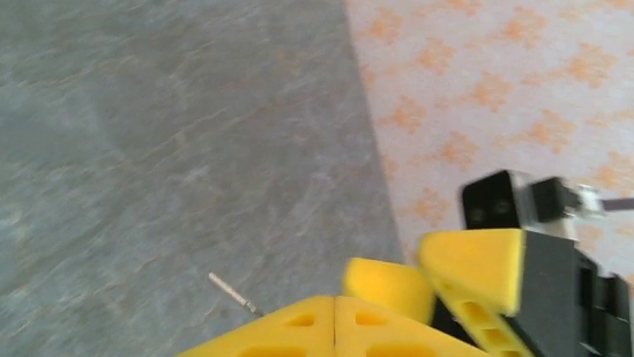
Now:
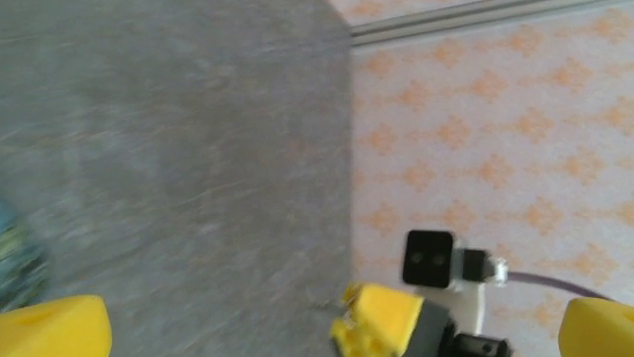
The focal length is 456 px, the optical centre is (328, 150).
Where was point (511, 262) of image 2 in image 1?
[561, 127]
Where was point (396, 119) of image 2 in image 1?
out of view
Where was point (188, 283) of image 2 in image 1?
[186, 245]
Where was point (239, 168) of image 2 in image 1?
[215, 94]
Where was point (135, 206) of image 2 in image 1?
[82, 172]
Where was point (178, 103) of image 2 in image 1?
[104, 30]
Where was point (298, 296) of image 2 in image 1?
[329, 221]
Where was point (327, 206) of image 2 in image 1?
[339, 115]
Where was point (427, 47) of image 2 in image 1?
out of view
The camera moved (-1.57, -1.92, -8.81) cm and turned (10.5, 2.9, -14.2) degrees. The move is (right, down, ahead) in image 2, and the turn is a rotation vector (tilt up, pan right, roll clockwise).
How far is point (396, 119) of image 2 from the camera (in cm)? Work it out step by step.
In image 1: out of view, so can't triangulate
Depth by eye ≈ 80.2 cm
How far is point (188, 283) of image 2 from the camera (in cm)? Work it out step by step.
In image 1: (186, 245)
Lens distortion: small
Corrected for the turn = (186, 245) rotated by (-10.5, -2.9, 14.2) degrees = (121, 294)
Shift in x = 121 - 188 = -67 px
Pixels from centre = 121 - 328 = -207 px
Depth = (focal length × move right - pixels from centre × move ahead) / shift = (456 × (-1.57) - (-207) × (-8.81)) / (-67) = (-715.92 - 1823.67) / (-67) = -2539.59 / (-67) = 37.9 cm
